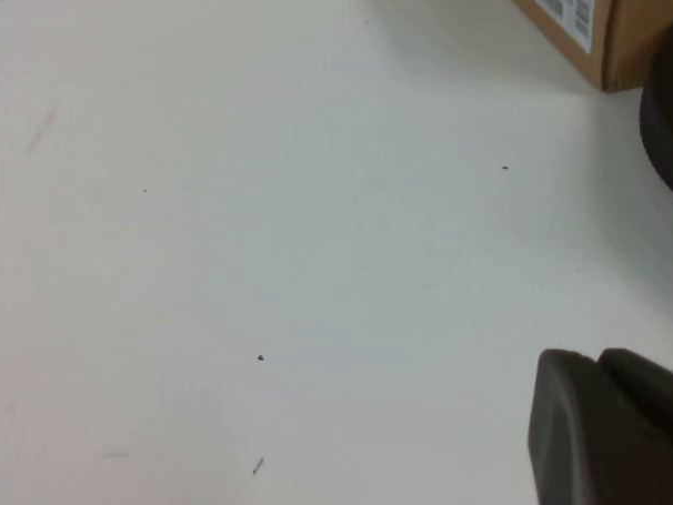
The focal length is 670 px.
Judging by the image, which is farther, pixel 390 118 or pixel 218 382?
pixel 390 118

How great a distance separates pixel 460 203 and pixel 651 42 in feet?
0.479

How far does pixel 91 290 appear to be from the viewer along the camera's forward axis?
1.099ft

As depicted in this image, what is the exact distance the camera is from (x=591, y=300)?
28.1 centimetres

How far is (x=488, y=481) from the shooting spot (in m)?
0.230

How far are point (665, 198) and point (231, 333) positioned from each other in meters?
0.212

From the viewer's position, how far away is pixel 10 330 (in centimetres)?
32.3

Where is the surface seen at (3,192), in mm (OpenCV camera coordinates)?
(-204, -37, 414)

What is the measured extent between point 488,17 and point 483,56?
0.058m

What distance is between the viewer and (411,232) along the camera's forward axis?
1.081 feet

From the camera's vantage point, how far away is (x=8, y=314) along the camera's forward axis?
1.087 feet

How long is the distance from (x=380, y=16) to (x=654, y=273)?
1.033 feet

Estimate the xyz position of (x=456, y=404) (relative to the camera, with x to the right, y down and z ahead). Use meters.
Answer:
(0.045, 0.058, 0.254)

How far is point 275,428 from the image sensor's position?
0.847 ft

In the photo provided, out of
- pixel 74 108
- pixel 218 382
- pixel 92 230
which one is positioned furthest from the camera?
pixel 74 108

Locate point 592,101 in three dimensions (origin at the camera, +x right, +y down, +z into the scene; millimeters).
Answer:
(146, -86, 389)

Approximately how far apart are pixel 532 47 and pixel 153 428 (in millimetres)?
338

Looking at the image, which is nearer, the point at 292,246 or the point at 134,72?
the point at 292,246

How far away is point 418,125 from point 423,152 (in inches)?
1.10

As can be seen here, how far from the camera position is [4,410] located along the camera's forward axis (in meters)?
0.286

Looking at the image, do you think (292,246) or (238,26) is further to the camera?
(238,26)

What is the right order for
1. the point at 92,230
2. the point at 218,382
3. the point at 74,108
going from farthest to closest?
the point at 74,108
the point at 92,230
the point at 218,382

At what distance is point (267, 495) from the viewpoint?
0.238 metres
